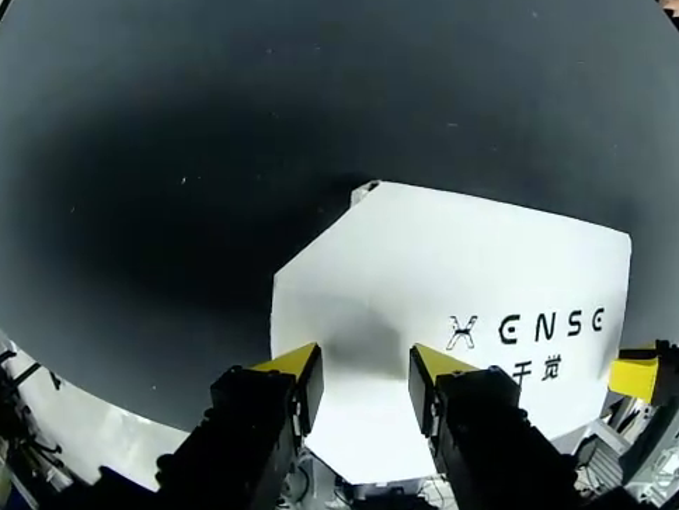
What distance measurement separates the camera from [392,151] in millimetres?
151

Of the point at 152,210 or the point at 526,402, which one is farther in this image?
the point at 152,210

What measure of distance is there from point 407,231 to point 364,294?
0.028 metres

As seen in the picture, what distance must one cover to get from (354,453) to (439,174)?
0.496ft

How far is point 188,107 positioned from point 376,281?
14.0 cm

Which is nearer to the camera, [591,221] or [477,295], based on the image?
[477,295]

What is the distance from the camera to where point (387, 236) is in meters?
0.105

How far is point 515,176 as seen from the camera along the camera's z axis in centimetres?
15.8

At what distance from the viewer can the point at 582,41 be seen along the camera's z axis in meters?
0.138

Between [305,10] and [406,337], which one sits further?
[305,10]

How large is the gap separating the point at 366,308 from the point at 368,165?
0.081 metres

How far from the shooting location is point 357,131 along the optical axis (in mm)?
148

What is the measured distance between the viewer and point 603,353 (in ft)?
0.392

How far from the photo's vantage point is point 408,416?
11.2 cm

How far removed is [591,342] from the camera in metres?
0.117

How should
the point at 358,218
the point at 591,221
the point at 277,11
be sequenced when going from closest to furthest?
the point at 358,218, the point at 277,11, the point at 591,221

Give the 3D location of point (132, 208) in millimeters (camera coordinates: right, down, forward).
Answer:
(-126, -26, 146)

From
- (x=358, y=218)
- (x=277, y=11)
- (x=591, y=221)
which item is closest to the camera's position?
(x=358, y=218)

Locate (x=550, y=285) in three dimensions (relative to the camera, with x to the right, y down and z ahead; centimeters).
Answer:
(9.7, 1.6, 11.2)

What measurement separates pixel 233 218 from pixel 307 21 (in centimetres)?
12.2

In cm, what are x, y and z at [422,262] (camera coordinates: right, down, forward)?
(3.0, 0.3, 10.5)

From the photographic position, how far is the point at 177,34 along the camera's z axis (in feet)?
0.414
